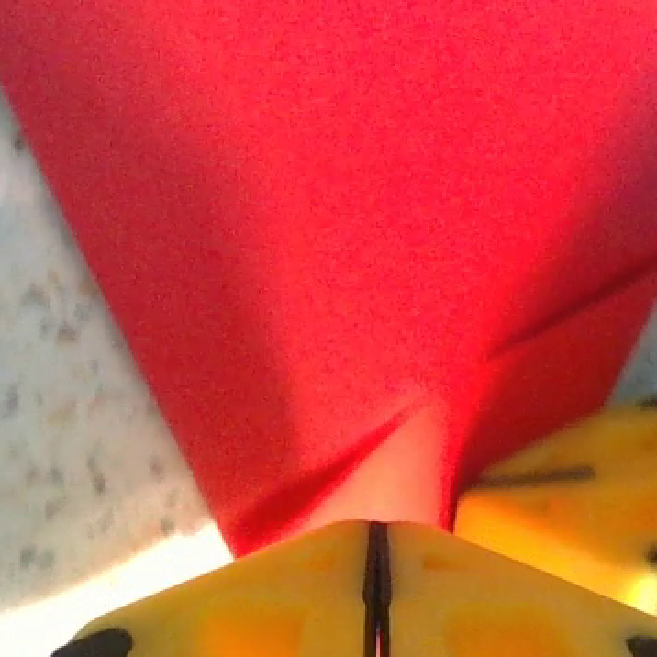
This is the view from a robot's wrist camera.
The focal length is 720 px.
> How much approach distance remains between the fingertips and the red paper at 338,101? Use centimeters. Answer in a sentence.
The forward offset of the red paper at 338,101 from the gripper's fingertips along the tool axis is 2.3 centimeters.
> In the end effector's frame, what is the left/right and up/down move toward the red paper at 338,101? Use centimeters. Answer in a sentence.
It's 0.5 centimeters to the left and 5.3 centimeters up in the gripper's frame.
